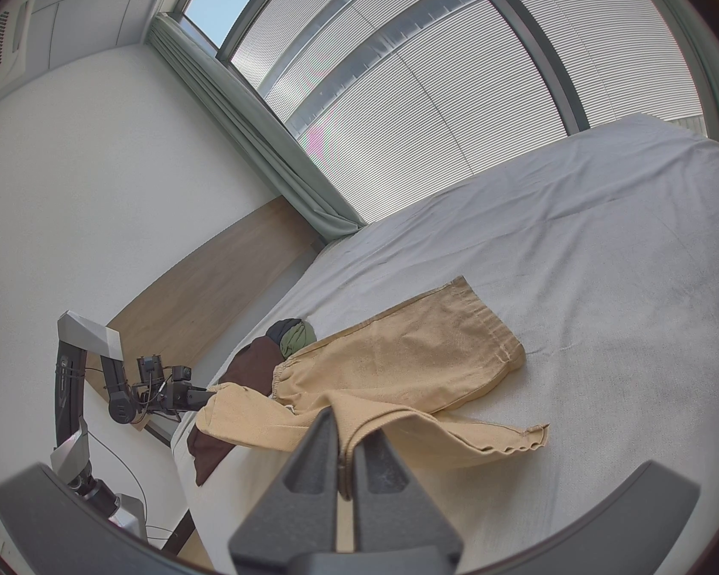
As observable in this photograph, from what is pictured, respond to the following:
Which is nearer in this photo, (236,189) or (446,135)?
(446,135)

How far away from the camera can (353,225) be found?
1353mm

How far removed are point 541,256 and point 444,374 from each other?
0.272 m

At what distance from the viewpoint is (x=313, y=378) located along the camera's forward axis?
0.411 m

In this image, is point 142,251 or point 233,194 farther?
point 233,194

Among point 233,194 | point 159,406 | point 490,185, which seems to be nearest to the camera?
point 159,406

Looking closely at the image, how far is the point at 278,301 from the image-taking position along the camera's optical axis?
1.182 metres

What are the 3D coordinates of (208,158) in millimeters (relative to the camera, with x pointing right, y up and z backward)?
(-908, 801, -1056)

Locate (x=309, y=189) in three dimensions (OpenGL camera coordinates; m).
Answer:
(-0.301, 0.603, -1.277)

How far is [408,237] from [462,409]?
2.052 ft

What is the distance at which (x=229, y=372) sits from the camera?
21.91 inches

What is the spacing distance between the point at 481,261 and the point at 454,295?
0.349 feet

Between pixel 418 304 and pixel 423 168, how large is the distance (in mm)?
1000

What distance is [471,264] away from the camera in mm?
432

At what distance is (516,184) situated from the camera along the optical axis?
587 millimetres

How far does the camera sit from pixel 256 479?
0.282 metres

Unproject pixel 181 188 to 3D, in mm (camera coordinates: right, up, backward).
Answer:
(-952, 550, -921)

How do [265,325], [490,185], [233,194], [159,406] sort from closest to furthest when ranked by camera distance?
[159,406] < [490,185] < [265,325] < [233,194]

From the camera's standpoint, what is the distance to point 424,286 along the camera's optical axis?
18.66 inches

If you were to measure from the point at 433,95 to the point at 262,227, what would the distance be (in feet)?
3.880

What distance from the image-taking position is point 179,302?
804mm

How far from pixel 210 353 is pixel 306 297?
1.764ft

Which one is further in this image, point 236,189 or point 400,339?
point 236,189
